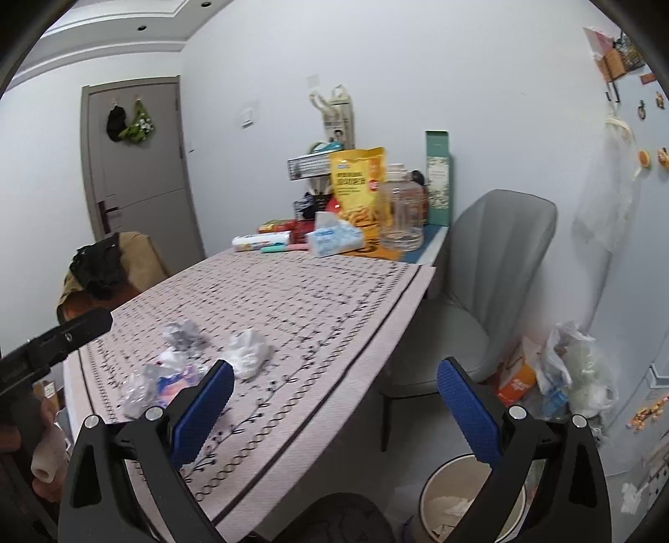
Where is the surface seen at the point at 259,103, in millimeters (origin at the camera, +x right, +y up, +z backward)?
(-419, 1018, -1114)

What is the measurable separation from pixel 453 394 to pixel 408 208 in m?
0.592

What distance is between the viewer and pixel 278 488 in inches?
7.09

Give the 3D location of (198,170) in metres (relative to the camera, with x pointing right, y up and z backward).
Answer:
(-1.036, 0.887, -1.612)

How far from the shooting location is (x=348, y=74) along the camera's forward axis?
0.828 m

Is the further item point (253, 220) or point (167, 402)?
point (253, 220)

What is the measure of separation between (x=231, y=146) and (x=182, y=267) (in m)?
1.080

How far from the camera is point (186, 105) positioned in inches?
54.80

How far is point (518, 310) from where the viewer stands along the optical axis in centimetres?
51.8

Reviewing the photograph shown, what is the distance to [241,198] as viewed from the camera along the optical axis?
1.496 metres

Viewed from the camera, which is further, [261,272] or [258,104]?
[258,104]

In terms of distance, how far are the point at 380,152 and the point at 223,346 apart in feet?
2.087

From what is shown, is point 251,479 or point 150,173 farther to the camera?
point 150,173

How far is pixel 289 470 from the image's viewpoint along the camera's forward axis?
0.639 ft

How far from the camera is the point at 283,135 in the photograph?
3.748 feet

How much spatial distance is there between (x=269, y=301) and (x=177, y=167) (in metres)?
1.885

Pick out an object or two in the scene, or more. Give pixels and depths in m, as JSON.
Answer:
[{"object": "grey chair", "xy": [489, 284], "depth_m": 0.754}]

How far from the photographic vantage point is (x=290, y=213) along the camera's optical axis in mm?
1338
